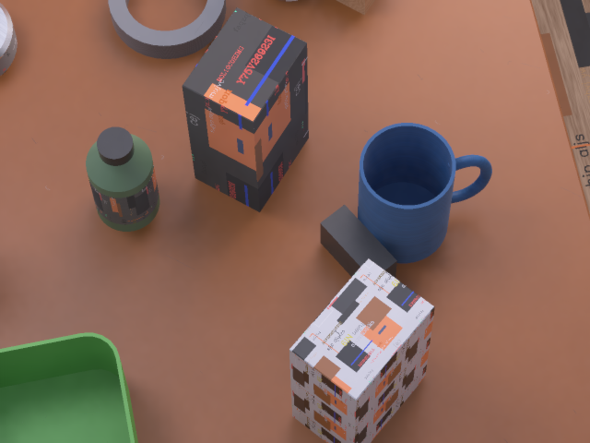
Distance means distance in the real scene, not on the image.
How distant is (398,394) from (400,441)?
0.05 metres

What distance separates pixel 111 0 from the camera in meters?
1.72

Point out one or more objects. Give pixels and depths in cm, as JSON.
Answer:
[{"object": "mug", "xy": [412, 180], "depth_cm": 165.2}, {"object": "box", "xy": [360, 357], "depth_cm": 142.7}]

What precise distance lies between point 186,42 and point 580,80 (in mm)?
1200

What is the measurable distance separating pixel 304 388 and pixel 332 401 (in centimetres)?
3.4

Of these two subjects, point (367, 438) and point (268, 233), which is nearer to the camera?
point (367, 438)

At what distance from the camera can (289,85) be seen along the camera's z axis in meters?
1.54

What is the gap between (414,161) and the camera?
161.8 centimetres

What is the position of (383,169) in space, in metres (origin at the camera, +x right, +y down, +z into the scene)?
(0.077, -0.045, 1.626)

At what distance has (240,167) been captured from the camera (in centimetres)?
159.0

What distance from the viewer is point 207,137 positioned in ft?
5.16

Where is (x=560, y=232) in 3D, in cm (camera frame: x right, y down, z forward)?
(23.2, 0.9, 164.0)

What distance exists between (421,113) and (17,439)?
18.15 inches

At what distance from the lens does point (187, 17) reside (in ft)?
5.70

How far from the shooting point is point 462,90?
66.95 inches

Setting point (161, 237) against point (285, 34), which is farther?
point (161, 237)

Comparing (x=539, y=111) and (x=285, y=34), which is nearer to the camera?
(x=285, y=34)

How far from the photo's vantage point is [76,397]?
5.183 feet
